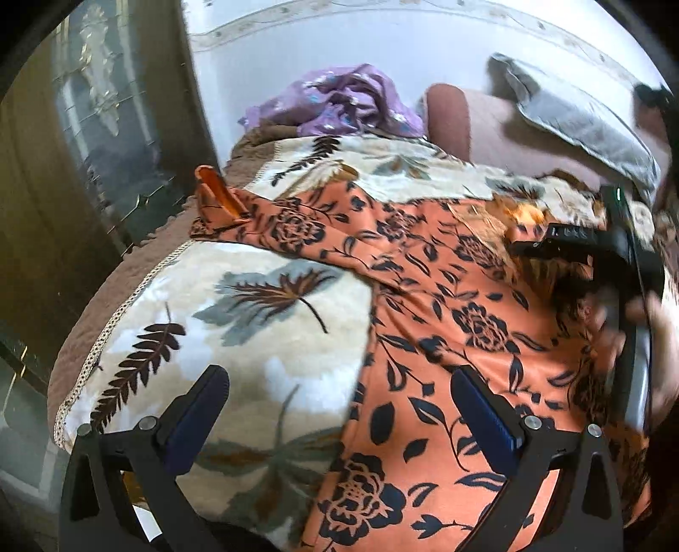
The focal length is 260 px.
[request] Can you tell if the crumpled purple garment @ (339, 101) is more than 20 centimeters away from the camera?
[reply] yes
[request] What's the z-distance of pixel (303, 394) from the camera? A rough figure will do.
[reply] Depth: 19 centimeters.
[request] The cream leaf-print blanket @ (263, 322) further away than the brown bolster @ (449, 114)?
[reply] no
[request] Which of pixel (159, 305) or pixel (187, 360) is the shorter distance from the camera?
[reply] Pixel (187, 360) is the nearer one.
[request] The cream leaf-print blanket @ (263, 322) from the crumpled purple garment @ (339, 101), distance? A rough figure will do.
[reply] I'd say 55 centimeters.
